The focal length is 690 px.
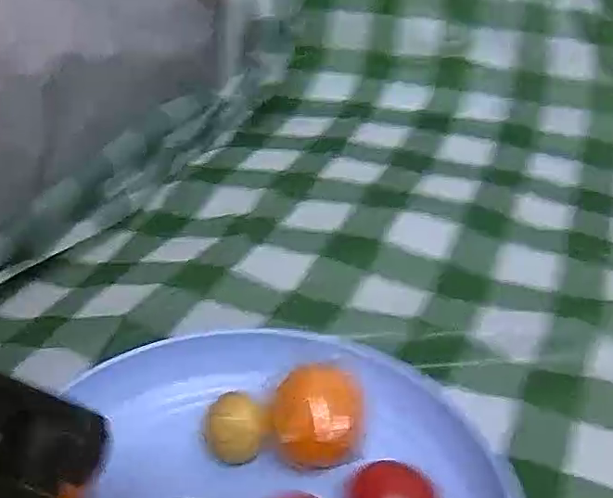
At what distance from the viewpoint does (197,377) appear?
11.24 inches

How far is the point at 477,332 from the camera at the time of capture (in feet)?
1.055

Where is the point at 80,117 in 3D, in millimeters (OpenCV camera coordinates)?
(-134, -81, 395)

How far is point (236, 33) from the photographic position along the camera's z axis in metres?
0.508

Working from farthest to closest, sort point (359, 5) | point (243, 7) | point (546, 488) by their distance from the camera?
point (359, 5) → point (243, 7) → point (546, 488)

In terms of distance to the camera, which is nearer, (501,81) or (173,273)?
(173,273)

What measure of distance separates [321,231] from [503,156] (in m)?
0.154

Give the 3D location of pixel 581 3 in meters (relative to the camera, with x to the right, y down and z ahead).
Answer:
(0.205, -0.195, 0.482)

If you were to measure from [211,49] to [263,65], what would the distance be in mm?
41

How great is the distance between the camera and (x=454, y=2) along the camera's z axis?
20.35 inches

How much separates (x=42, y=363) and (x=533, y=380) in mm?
221

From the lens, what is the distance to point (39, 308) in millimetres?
335

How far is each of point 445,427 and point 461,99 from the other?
1.053ft

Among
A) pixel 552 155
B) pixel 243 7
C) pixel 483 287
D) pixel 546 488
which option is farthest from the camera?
pixel 243 7

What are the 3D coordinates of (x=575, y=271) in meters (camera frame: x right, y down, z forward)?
(0.145, 0.009, 0.357)

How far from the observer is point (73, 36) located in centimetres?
38.4

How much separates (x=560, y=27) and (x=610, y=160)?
0.120 meters

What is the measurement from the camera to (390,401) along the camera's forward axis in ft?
0.883

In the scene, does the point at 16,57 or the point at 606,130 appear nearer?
the point at 16,57

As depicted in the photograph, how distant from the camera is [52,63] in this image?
37.2 centimetres

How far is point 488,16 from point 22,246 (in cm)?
37.6

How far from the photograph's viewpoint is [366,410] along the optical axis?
0.270 metres

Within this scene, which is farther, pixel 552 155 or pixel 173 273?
pixel 552 155
